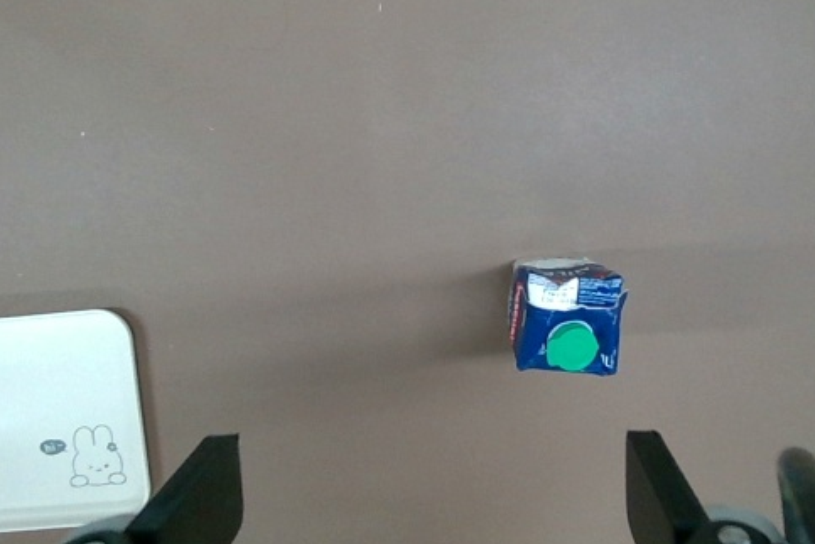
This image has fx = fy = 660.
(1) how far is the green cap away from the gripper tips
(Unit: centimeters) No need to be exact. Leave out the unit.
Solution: 28
